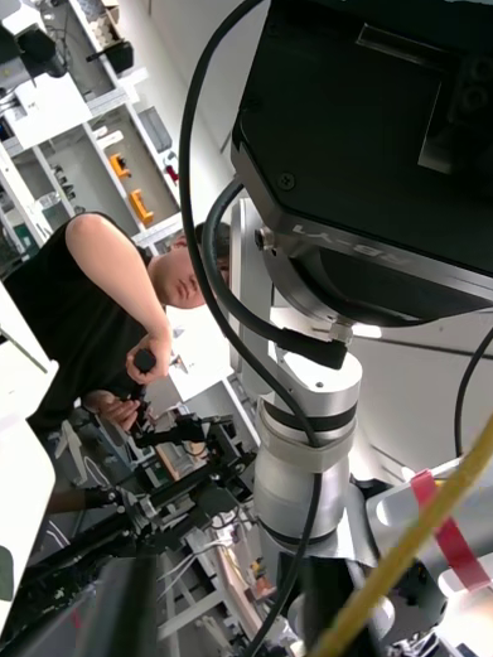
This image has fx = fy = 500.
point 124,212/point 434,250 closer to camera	point 434,250
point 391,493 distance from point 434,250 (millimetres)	366
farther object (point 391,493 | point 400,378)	point 400,378
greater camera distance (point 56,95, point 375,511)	point 56,95
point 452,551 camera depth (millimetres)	370
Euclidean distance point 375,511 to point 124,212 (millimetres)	5652
